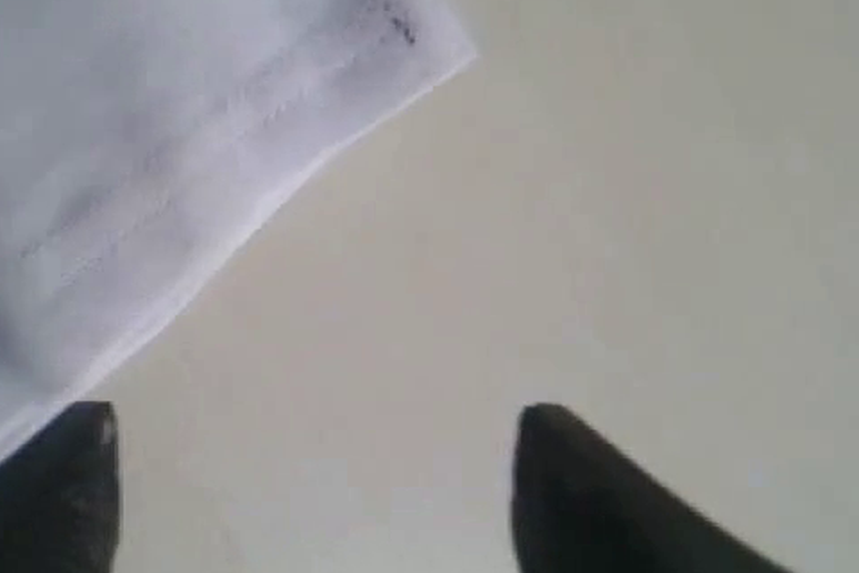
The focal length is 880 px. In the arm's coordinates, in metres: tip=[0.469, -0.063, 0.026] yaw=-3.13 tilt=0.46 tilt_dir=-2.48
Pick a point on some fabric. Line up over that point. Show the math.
Fabric: at (54, 59)
Spot straight below the gripper: (209, 369)
Error right in the picture ≈ -0.028 m
Error up in the picture ≈ 0.056 m
Picture right, in the arm's axes = (cos(yaw), sin(yaw)) = (cos(-3.13), sin(-3.13)) = (-1.000, -0.012)
Picture up, in the arm's axes = (-sin(yaw), cos(yaw)) = (0.012, -1.000)
Move = error right * picture right + error up * picture up = -0.028 * (-1.000, -0.012) + 0.056 * (0.012, -1.000) = (0.029, -0.056) m
Goal = tip + move = (0.469, -0.063) + (0.029, -0.056) = (0.498, -0.119) m
Length of the move = sqrt(0.029^2 + (-0.056)^2) = 0.063 m
Lined up to begin with (within 0.02 m)? 0.063 >= 0.02, so no
